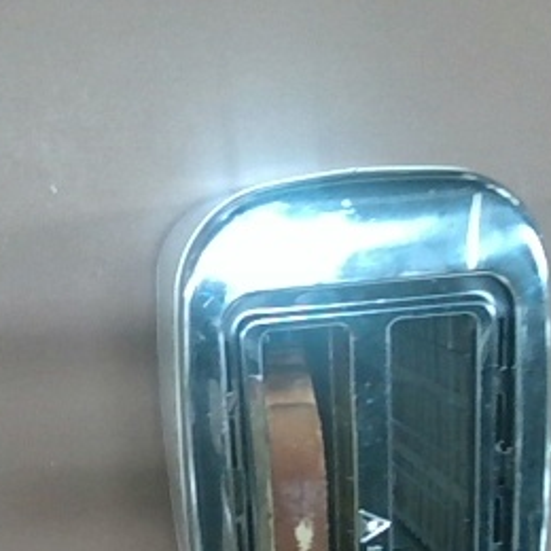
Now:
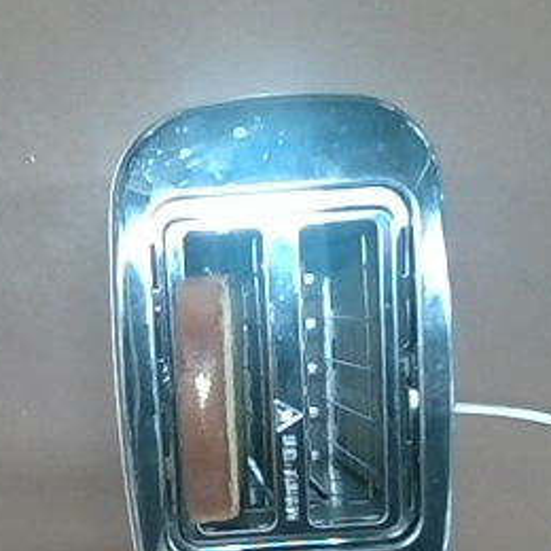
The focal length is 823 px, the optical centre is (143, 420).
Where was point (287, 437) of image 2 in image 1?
[372, 548]
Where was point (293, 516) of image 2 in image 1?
out of view
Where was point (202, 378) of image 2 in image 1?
[303, 527]
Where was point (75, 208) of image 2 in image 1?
[102, 243]
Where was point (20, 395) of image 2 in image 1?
[47, 445]
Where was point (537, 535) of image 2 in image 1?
out of view
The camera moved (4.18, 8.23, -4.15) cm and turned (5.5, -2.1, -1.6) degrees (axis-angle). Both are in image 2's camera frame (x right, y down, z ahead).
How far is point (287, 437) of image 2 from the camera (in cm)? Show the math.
Same point in image 1: (372, 548)
Lens distortion: small
Corrected for the turn = (372, 548) rotated by (-5.5, 2.1, 1.6) degrees = (405, 639)
Shift in y = 639 - 437 = 202 px
Pixels from centre = 639 - 420 = 219 px
Depth = (focal length · move down - pixels from centre · move ahead) / shift = (823 · 8.23 - 219 · (-4.15)) / 202 = (6773.29 - (-908.85)) / 202 = 7682.14 / 202 = 38.0 cm
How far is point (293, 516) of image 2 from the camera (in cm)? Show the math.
Same point in image 1: out of view, so can't triangulate
Depth ≈ 38.3 cm
